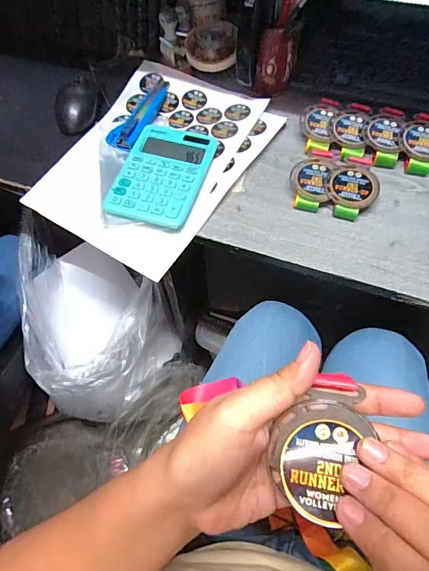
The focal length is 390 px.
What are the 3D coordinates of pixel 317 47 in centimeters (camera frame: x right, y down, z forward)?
(14.6, -33.8, 54.9)

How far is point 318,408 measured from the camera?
218 millimetres

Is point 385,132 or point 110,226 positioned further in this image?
point 385,132

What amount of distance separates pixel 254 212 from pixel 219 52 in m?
0.29

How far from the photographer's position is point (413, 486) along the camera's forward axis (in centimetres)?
18.1

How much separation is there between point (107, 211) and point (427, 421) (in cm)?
44.6

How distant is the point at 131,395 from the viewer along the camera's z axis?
701 millimetres

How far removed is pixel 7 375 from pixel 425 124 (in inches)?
28.80

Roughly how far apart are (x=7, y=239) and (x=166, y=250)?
1.241 feet

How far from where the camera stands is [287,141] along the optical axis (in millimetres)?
527

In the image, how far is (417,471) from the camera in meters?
0.19

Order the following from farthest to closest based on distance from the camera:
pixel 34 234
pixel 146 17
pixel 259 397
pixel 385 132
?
pixel 34 234
pixel 146 17
pixel 385 132
pixel 259 397

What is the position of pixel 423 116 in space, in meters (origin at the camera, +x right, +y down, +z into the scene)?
(0.271, -0.220, 0.504)

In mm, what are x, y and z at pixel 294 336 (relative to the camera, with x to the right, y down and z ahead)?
(104, 67, 505)

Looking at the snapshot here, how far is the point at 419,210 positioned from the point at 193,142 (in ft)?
0.96

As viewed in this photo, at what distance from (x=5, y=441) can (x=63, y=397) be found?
328mm

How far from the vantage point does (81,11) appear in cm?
61.9

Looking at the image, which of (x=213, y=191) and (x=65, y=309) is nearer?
(x=213, y=191)

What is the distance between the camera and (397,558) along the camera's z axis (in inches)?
6.60

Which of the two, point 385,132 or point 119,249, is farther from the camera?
point 385,132

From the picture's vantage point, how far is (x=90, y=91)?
0.56 meters

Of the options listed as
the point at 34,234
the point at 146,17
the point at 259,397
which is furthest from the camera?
the point at 34,234

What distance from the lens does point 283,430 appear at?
0.22m
